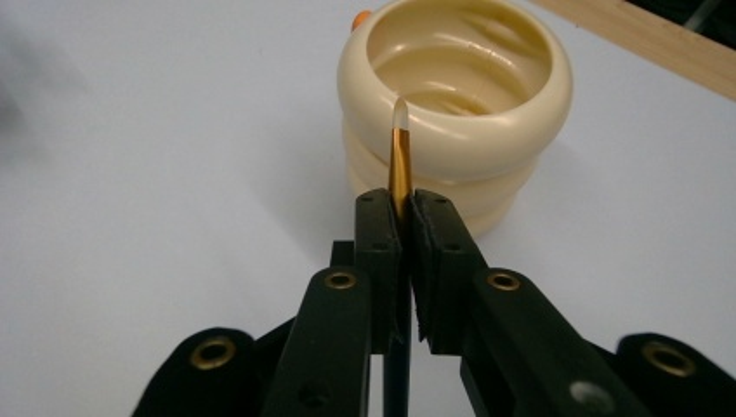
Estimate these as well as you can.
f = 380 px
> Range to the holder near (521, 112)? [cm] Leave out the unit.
14.3
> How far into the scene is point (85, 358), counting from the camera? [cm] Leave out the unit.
19.7
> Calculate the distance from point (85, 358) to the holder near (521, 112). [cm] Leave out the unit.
24.3
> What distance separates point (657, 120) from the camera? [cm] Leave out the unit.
26.5
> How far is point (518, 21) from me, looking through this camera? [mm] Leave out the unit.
176
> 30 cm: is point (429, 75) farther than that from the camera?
No
